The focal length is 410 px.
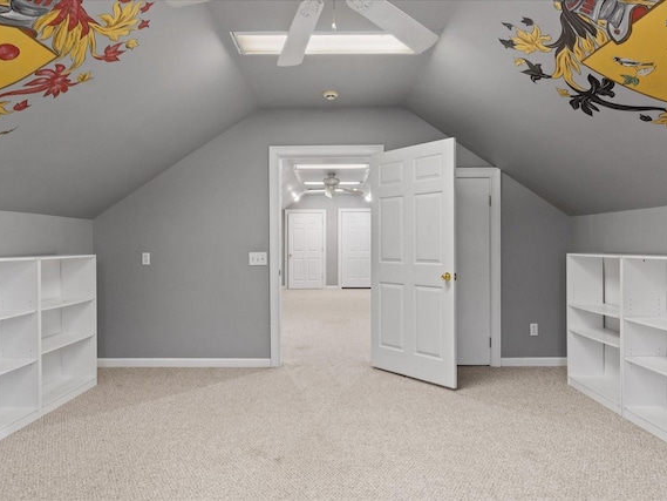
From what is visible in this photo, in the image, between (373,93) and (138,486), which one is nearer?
(138,486)

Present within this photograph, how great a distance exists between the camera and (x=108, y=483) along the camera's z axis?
81.2 inches

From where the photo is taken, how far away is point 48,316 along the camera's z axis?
11.2ft

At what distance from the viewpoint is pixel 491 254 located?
13.0 feet

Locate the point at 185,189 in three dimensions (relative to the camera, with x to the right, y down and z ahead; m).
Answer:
(-1.44, -0.59, 4.02)

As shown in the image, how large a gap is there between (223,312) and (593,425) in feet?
10.2

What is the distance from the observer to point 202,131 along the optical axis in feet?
12.2

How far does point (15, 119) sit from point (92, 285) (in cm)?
175

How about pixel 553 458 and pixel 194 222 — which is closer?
pixel 553 458

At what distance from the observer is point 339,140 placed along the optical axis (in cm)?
403

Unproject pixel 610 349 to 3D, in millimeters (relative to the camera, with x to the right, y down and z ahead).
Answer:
(2248, 800, 3383)

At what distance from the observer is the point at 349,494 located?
1978 mm

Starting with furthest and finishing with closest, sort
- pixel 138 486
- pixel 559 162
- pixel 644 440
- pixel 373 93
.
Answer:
pixel 373 93
pixel 559 162
pixel 644 440
pixel 138 486

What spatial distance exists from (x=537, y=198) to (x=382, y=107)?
1.71 metres

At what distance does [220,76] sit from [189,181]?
1267mm

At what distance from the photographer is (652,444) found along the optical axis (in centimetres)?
243

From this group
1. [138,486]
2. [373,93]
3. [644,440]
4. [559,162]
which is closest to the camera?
[138,486]

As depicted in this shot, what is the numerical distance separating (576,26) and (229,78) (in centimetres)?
232

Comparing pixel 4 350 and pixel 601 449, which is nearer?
pixel 601 449

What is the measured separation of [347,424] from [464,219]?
2.23 meters

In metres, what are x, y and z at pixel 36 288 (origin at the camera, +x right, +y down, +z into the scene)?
(-2.07, 0.26, 2.88)

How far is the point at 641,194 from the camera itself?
2.83 metres

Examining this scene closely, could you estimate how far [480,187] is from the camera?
395 centimetres
